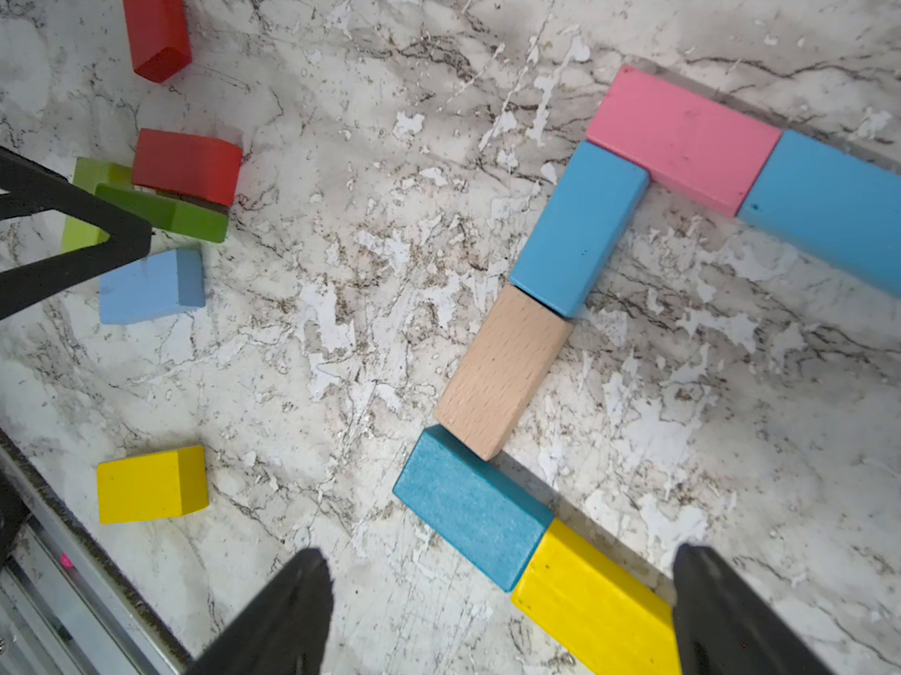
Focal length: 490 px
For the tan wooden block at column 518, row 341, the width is 30 mm.
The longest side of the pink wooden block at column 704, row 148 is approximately 59 mm.
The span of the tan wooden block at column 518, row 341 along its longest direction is 59 mm.
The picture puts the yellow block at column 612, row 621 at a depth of 171 mm.
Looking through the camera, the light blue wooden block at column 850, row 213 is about 156 mm away.
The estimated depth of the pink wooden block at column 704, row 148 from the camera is 171 mm.
